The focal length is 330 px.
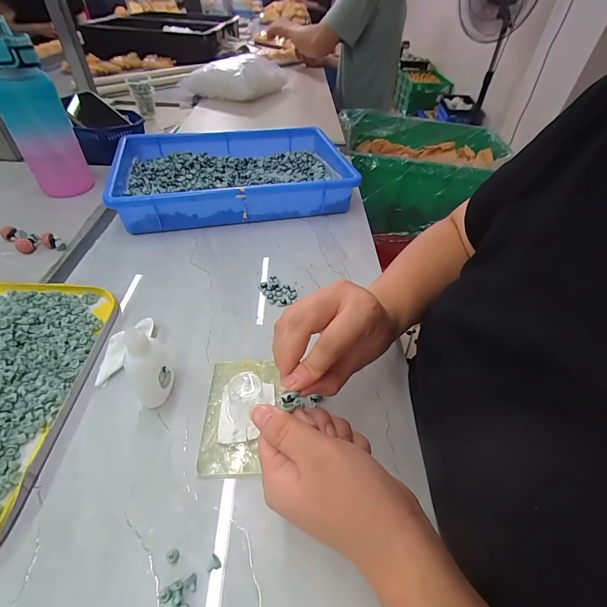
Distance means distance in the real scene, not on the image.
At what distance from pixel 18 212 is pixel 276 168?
43.0 cm

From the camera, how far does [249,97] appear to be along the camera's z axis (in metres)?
1.00

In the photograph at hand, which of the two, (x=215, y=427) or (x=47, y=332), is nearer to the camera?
(x=215, y=427)

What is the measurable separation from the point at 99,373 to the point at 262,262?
0.23 meters

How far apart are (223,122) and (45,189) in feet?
1.82

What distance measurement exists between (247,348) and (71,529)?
0.19 meters

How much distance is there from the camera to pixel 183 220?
0.49m

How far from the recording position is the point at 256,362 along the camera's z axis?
1.091ft

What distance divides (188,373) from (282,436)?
163mm

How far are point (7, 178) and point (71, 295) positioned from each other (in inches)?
15.47

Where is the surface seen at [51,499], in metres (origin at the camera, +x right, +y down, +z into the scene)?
(-0.186, 0.145, 0.245)

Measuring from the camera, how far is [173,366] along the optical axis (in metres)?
0.33

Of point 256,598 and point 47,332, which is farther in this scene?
point 47,332

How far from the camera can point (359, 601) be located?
0.21 metres

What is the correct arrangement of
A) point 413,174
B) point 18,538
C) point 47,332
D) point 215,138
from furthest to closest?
1. point 413,174
2. point 215,138
3. point 47,332
4. point 18,538

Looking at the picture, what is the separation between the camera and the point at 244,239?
0.49 metres

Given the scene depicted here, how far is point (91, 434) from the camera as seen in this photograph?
28.0cm

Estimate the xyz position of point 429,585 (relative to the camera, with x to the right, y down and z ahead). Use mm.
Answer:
(60, 134, 158)

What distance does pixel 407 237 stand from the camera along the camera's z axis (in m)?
1.04

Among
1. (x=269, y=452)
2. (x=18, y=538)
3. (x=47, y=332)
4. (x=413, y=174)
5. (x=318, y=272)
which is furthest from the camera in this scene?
(x=413, y=174)

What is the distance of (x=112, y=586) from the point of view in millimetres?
212

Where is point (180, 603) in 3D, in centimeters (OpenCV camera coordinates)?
(-7.6, 18.5, 20.5)

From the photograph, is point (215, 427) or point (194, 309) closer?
point (215, 427)
